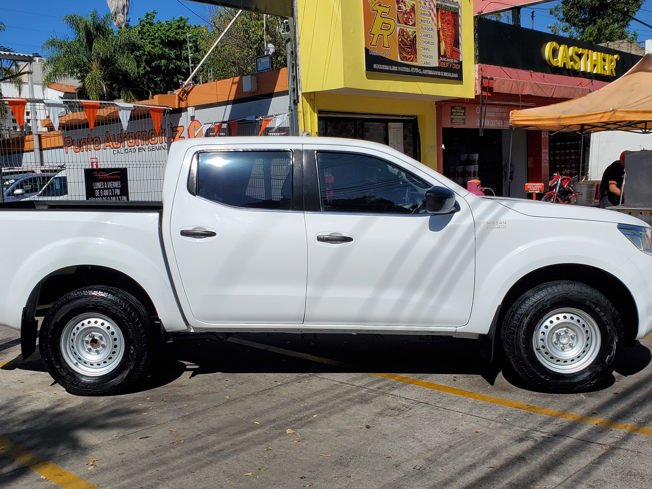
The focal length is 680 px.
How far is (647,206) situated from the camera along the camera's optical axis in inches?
440

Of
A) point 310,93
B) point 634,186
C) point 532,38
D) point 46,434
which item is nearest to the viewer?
point 46,434

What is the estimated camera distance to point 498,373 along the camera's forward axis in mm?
6058

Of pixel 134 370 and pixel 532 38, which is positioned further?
pixel 532 38

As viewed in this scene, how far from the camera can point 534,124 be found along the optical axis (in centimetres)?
1232

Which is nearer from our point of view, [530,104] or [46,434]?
[46,434]

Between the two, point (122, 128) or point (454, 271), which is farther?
point (122, 128)

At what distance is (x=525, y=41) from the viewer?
19314 millimetres

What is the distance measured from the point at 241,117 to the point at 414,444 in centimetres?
1195

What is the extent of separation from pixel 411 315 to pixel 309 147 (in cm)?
155

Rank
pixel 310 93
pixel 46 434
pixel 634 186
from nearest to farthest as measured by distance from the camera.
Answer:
pixel 46 434 < pixel 634 186 < pixel 310 93

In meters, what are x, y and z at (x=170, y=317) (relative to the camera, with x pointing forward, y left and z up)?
(5.39, 1.25, -0.58)

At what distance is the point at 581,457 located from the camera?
423 centimetres

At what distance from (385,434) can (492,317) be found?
4.35ft

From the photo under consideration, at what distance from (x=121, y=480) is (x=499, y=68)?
53.8 feet

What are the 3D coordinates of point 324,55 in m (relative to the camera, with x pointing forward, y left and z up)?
(13.81, 0.03, 3.84)

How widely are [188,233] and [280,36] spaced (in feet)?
72.7

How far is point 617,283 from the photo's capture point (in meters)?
5.38

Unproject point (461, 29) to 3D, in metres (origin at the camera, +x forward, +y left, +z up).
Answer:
(16.66, -3.30, 5.22)

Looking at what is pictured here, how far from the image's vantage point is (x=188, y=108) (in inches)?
642

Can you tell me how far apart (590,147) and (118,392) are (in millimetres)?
16644

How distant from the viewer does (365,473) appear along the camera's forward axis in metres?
4.06

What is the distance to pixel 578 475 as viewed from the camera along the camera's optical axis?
399 cm
